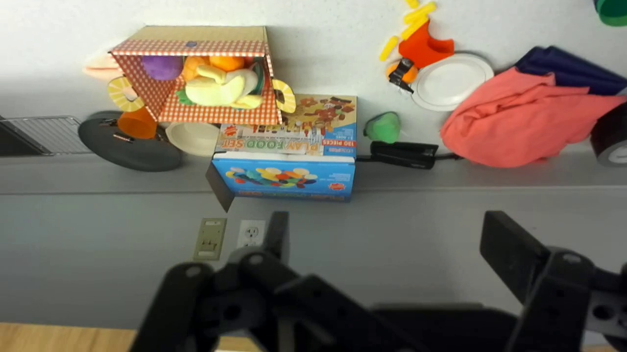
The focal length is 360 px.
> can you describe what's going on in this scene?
a robot gripper is over a white surface with toy food, a box with pictures of food on it, a dark pan and some cloth spread around. below that is a grey wall with an outlet and a switch plate, and a strip of wood shows at the bottom.
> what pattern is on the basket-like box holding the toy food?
checkered
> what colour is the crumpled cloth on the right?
pinkish red
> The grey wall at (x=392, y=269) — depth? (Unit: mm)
816 mm
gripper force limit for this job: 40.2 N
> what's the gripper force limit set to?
the gripper force limit is 40.2 N.
